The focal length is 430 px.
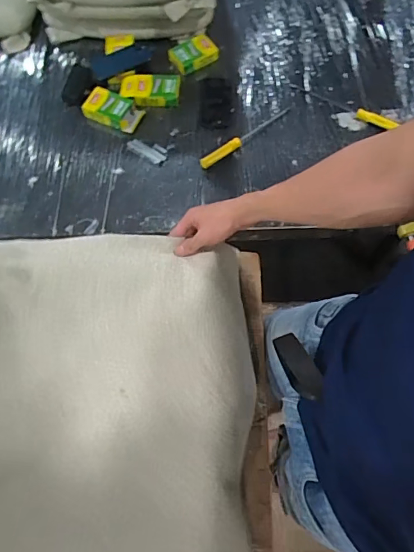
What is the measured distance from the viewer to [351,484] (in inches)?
14.59

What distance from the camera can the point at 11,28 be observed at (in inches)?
50.72

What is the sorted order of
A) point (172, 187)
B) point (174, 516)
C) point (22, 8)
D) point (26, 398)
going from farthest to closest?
1. point (22, 8)
2. point (172, 187)
3. point (26, 398)
4. point (174, 516)

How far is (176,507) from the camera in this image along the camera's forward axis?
513mm

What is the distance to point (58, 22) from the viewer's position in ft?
4.02

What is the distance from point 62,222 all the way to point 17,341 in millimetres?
451

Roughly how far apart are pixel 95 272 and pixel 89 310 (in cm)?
5.7

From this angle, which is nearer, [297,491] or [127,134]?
[297,491]

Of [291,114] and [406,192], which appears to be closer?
[406,192]

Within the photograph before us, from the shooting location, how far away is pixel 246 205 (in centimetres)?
57.3

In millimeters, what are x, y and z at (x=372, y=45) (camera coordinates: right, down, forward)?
(473, -660, 1231)

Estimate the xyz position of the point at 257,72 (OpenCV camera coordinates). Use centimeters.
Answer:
(14.0, -56.4, 119.0)

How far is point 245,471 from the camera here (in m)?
0.59

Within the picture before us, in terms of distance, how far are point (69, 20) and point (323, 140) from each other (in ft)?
2.58

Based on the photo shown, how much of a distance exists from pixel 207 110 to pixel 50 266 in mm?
682

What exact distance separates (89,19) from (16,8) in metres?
0.23

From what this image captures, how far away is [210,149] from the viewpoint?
3.567 ft

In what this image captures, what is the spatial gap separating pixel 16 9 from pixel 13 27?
0.06 meters

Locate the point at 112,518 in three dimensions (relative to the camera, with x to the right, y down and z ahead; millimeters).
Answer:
(-116, 296, 518)

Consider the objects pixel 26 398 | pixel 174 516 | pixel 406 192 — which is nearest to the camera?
pixel 406 192

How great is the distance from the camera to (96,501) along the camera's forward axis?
0.53 metres

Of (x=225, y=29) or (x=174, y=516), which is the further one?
(x=225, y=29)

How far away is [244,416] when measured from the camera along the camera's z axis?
58.5 centimetres
